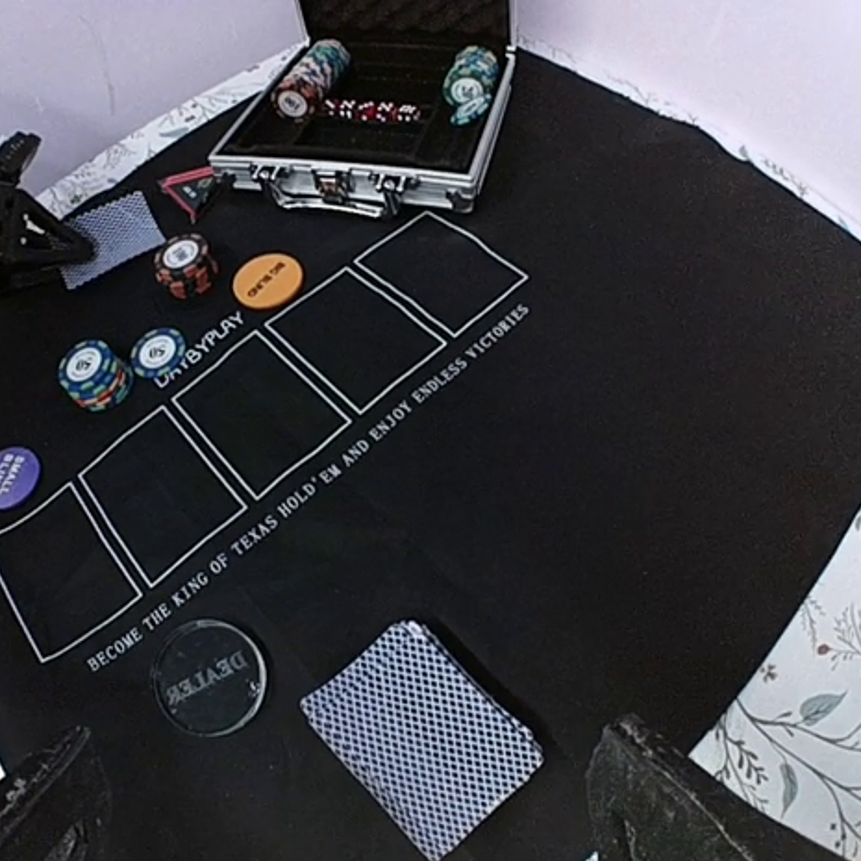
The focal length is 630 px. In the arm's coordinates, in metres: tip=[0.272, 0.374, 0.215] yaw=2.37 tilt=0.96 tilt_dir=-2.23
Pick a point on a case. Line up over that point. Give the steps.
Case: at (339, 165)
Going straight down, the gripper lands at: (417, 760)
Error right in the image: about -0.025 m
Error up in the image: about 0.371 m
Image right, in the arm's axes = (cos(yaw), sin(yaw)) = (cos(2.37), sin(2.37)) = (-0.717, 0.697)
Image up, in the arm's axes = (-sin(yaw), cos(yaw)) = (-0.697, -0.717)
Move = error right * image right + error up * image up = -0.025 * (-0.717, 0.697) + 0.371 * (-0.697, -0.717) = (-0.241, -0.283) m
New position = tip + move = (0.272, 0.374) + (-0.241, -0.283) = (0.031, 0.091) m
Distance to move = sqrt((-0.241)^2 + (-0.283)^2) = 0.372 m
Lined up already (within 0.02 m)? 0.372 >= 0.02, so no
